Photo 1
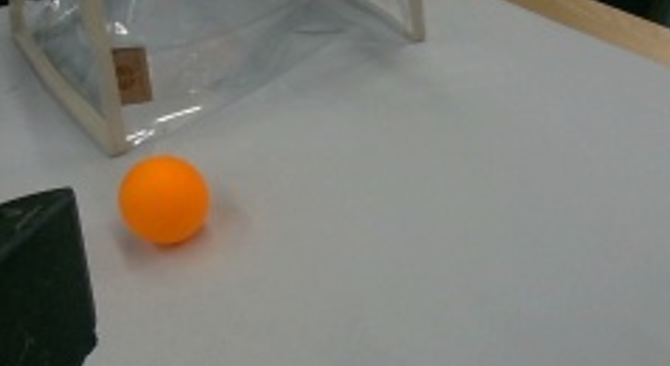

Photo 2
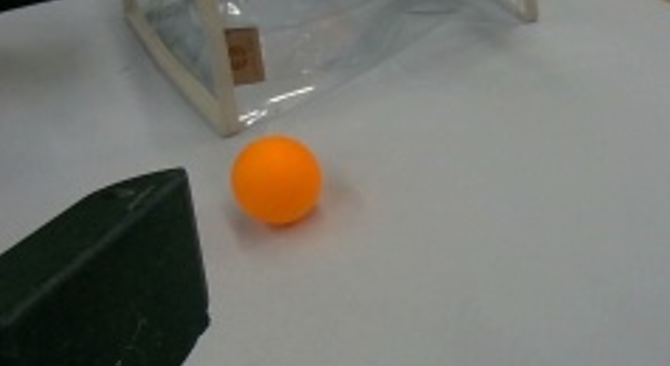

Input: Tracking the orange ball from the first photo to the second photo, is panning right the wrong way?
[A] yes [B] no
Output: B
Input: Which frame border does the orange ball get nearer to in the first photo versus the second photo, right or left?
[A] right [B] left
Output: B
